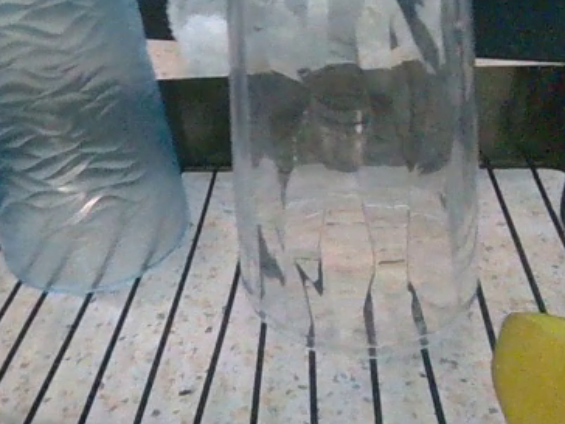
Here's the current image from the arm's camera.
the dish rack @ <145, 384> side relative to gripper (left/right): left
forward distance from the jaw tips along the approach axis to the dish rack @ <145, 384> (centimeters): 9
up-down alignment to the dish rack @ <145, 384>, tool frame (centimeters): 11 down
